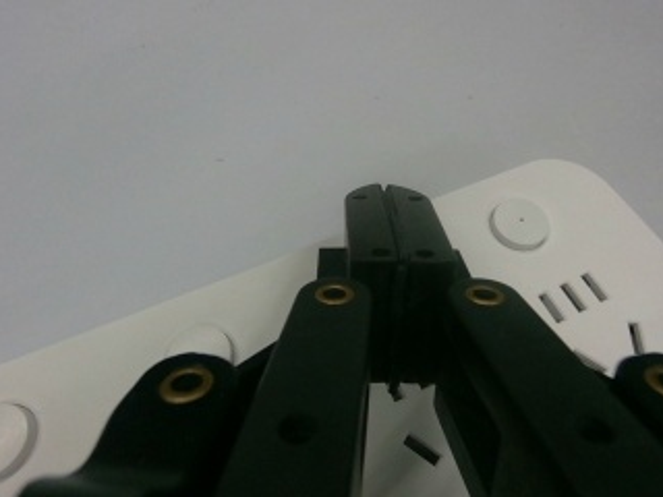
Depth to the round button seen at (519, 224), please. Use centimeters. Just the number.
11.3

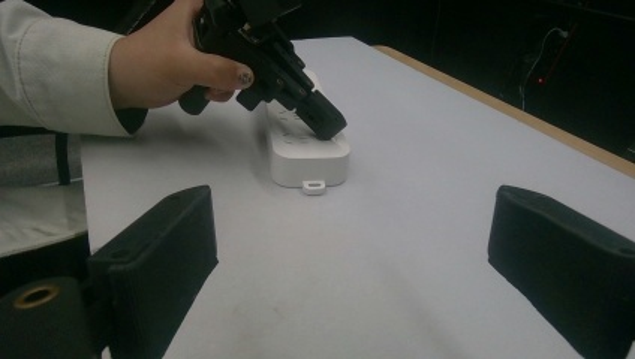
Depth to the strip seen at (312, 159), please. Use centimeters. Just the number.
26.4

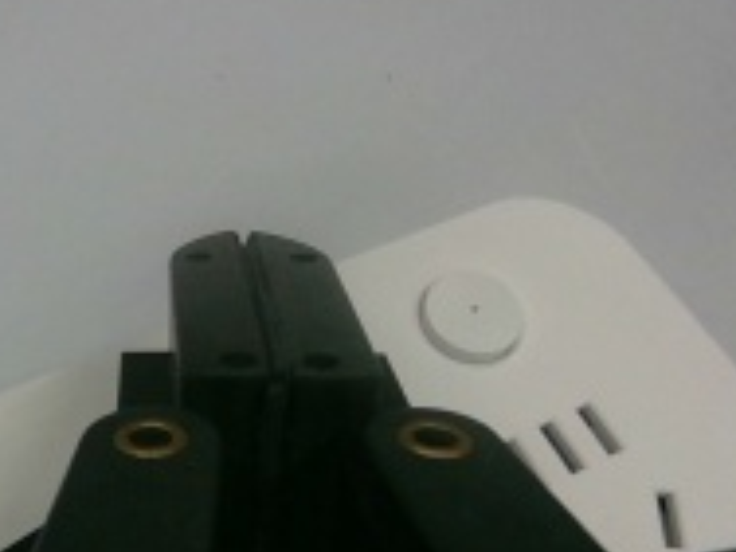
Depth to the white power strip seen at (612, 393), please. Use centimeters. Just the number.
13.0

